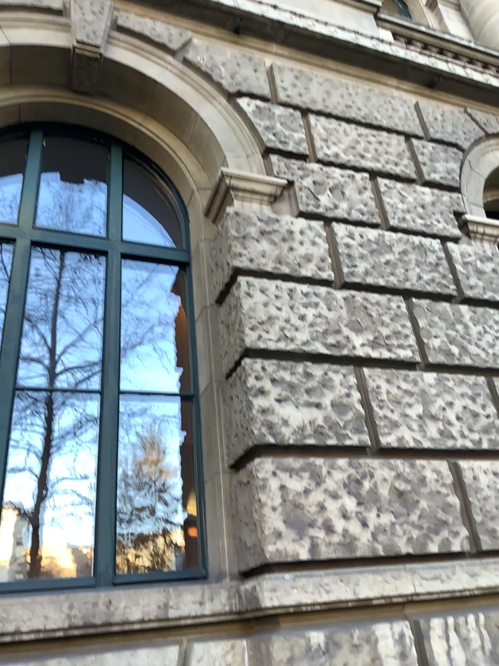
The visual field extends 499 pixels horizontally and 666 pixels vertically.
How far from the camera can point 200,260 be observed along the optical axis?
3.45 m

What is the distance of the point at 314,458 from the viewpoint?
2.64m

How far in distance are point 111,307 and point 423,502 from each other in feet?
6.73

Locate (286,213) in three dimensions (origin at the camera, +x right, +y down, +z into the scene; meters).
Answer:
(0.24, -0.71, 3.48)

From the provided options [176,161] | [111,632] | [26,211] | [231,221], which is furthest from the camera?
[176,161]

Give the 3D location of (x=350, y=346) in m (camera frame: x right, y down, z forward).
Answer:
(0.57, 0.11, 3.06)

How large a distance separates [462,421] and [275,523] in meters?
1.30

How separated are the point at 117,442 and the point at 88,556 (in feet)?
1.91

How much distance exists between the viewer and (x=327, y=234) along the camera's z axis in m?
3.48

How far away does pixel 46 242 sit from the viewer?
3.49 metres

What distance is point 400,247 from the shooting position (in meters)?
3.64

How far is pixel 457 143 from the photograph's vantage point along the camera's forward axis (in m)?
4.56

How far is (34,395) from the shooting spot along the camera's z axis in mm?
3008

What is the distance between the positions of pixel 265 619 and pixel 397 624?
565 millimetres

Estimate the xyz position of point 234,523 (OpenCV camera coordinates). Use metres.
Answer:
(-0.07, 0.94, 2.65)

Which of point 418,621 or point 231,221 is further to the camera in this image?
point 231,221

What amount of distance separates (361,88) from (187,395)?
2.95m

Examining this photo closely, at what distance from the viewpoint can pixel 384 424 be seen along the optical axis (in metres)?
2.89

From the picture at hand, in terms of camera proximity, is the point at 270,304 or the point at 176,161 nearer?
the point at 270,304

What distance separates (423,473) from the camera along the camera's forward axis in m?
2.82

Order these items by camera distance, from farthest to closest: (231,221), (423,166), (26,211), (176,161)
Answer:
(423,166) → (176,161) → (26,211) → (231,221)

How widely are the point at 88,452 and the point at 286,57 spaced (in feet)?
10.9

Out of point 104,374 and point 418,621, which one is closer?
point 418,621
